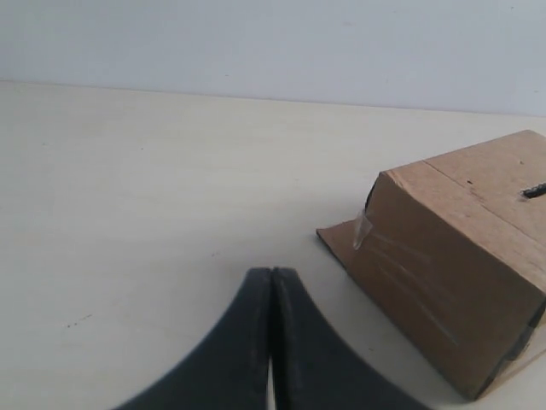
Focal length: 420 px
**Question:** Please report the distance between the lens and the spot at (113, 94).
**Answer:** 0.637 metres

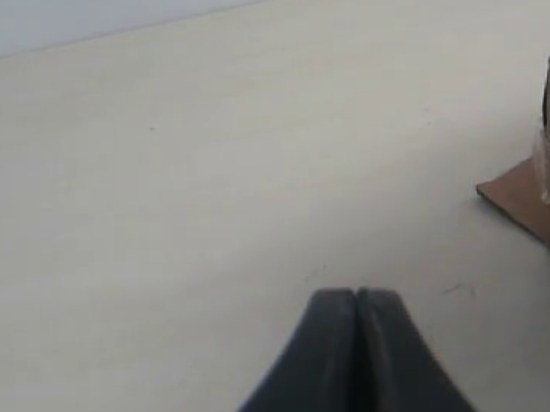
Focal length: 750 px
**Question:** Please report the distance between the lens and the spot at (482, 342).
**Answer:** 0.326 metres

